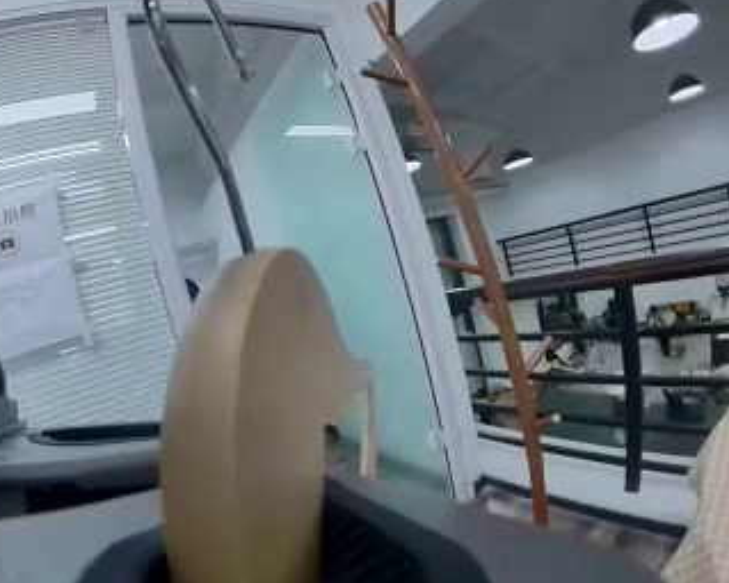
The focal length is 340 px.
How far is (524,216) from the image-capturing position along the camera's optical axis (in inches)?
300.75

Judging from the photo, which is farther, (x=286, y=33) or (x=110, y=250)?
(x=286, y=33)

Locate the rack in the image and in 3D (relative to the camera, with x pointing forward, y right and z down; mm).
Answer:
[490, 268], at (645, 237, -43)

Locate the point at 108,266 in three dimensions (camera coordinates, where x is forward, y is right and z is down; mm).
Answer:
(821, -733, -76)

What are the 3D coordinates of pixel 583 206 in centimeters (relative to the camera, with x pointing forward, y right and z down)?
(655.5, 449.8, -168.4)

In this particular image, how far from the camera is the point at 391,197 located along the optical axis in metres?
1.52

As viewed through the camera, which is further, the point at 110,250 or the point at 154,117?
the point at 154,117

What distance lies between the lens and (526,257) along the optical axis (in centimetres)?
802.7

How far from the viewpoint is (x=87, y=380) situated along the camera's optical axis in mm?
754

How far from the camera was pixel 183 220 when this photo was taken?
147.94 inches

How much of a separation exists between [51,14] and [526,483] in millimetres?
2770

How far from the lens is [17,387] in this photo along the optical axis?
62.3 centimetres

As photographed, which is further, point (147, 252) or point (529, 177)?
point (529, 177)

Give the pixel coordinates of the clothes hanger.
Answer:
(250, 467)

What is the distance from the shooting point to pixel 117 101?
2.809ft

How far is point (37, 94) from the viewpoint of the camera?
2.273 ft

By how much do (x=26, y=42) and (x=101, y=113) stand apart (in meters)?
0.43

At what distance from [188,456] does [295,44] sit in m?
1.94

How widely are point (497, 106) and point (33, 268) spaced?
24.053ft
